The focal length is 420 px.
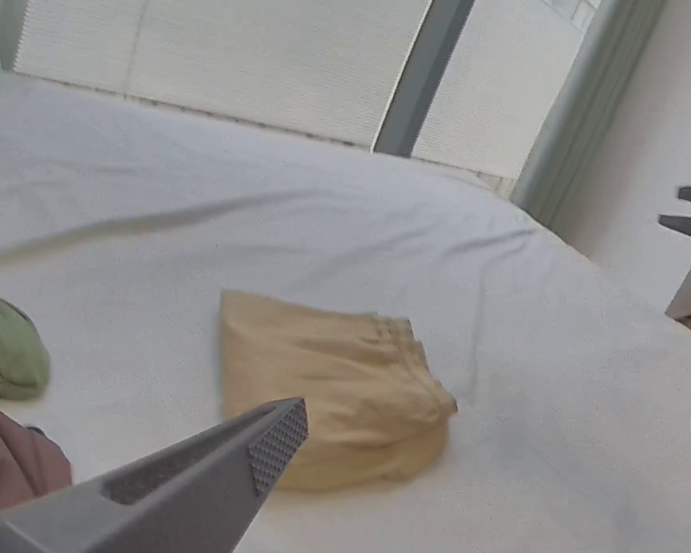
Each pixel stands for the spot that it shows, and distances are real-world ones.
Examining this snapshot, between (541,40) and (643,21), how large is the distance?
621 millimetres

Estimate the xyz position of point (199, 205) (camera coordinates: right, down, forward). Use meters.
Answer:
(-0.259, -0.115, 0.741)

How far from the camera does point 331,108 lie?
144.5 cm

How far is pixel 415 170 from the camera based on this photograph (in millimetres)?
1428

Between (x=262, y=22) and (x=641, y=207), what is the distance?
1860mm

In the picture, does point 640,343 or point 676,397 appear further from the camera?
point 640,343

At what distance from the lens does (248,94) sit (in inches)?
51.17

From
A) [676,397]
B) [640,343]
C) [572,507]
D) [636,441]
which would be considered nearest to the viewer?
[572,507]

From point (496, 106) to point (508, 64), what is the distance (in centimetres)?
19.3

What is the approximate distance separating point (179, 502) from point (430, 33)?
63.22 inches

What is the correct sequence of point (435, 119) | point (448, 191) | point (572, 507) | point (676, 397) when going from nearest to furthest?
point (572, 507) < point (676, 397) < point (448, 191) < point (435, 119)

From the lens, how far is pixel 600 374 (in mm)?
642

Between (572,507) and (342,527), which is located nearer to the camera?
(342,527)

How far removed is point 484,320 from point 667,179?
1.593 m

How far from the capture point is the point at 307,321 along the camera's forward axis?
0.543 metres

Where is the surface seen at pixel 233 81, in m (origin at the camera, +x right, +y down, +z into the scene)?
(-0.383, -0.589, 1.256)

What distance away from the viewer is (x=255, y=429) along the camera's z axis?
0.304 ft

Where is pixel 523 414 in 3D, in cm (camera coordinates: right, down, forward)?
(23.1, 19.9, 53.1)

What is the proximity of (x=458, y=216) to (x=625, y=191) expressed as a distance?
1.234 metres

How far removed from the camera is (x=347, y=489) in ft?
1.314

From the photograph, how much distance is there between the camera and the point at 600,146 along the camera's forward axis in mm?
1781

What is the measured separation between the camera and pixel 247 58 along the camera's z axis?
1.232m

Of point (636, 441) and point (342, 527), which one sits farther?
point (636, 441)
